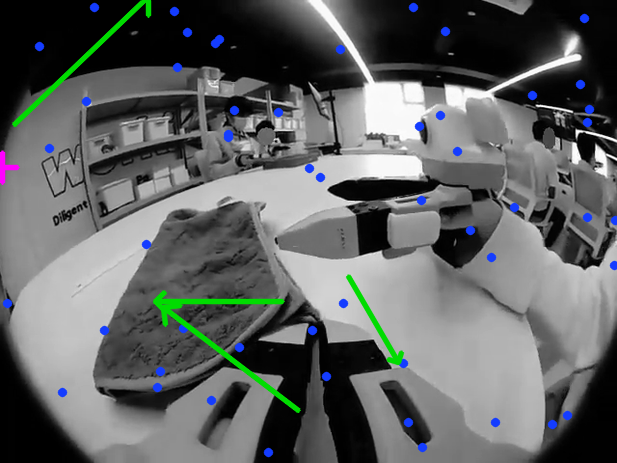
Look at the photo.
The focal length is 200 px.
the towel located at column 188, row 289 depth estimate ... 0.16 metres.
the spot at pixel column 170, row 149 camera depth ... 2.21 metres.
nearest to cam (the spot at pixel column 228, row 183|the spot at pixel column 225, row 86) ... The spot at pixel column 228, row 183.
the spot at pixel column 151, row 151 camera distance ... 1.94 metres.
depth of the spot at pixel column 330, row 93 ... 1.83 metres.
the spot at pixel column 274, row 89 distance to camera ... 4.22 metres.
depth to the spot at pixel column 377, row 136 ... 3.68 metres.
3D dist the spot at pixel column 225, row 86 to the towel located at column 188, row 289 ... 3.29 metres.
